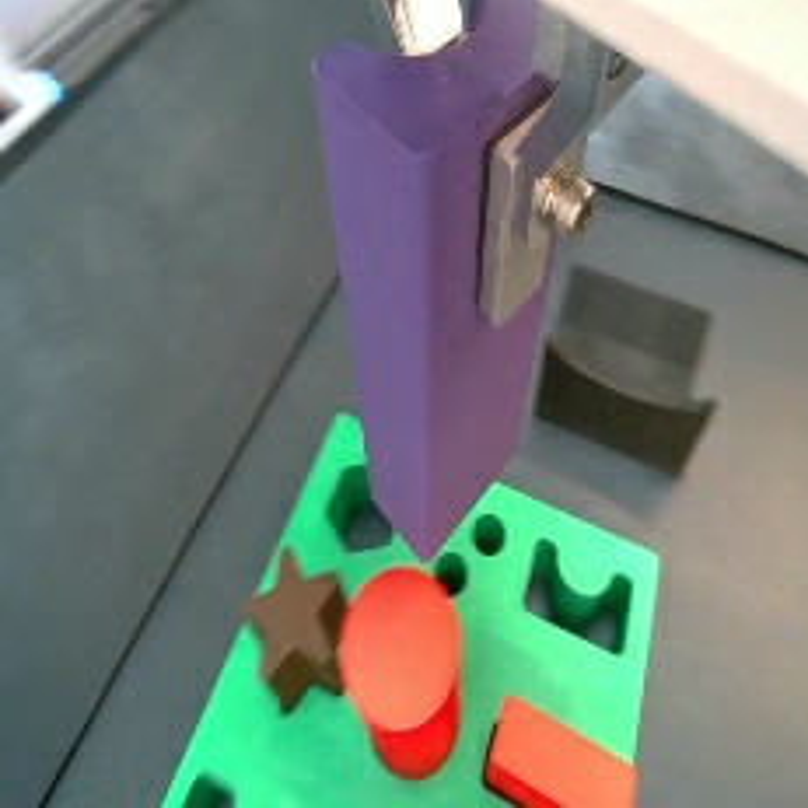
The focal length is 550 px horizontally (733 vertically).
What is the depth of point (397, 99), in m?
0.13
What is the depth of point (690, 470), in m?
0.43
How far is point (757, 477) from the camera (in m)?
0.42
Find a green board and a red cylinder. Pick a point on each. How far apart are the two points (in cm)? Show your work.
Green board: at (578, 655), depth: about 32.0 cm
Red cylinder: at (400, 655), depth: about 22.7 cm
Offset in the image plane: about 10.5 cm
Depth offset = 32.0 - 22.7 = 9.3 cm
Distance = sqrt(offset in the image plane^2 + depth offset^2) = sqrt(10.5^2 + 9.3^2) = 14.0 cm
